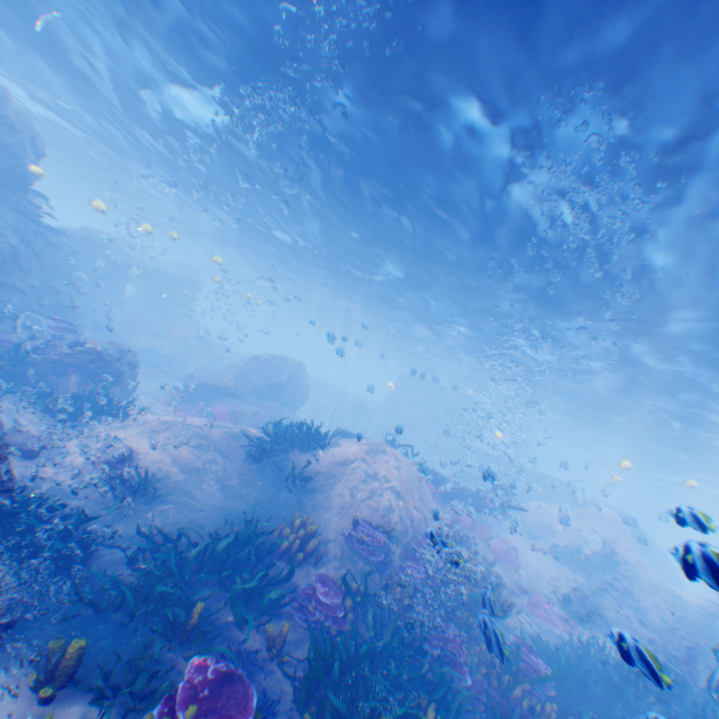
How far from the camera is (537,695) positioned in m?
8.11

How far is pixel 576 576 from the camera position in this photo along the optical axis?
70.5 ft

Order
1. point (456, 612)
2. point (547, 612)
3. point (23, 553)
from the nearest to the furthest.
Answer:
1. point (23, 553)
2. point (456, 612)
3. point (547, 612)

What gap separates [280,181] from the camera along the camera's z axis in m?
17.3

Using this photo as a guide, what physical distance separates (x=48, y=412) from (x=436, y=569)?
12378 millimetres

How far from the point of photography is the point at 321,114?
467 inches

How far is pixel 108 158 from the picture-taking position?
25.2 metres

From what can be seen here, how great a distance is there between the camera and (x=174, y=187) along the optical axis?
24.5m

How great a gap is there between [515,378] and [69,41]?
33.2 metres

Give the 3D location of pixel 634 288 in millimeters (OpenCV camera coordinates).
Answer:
(9939, -2581, 13008)

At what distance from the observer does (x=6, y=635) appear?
455 centimetres

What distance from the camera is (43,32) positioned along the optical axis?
47.8 feet

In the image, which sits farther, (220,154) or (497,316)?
(497,316)

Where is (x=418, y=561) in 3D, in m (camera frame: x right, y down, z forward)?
(1.66, 5.69, 10.15)

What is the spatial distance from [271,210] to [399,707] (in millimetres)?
21643

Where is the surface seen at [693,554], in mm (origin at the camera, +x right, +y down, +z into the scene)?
(3212, 1873, 3455)

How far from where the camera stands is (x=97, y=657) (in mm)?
4844

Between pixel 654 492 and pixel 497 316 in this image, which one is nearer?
pixel 497 316

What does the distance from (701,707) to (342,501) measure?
364 inches

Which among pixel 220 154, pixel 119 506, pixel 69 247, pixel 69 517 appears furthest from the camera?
pixel 69 247

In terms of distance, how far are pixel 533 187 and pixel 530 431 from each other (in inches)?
2006

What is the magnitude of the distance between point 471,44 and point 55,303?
19805 millimetres

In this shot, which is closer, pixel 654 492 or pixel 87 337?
pixel 87 337
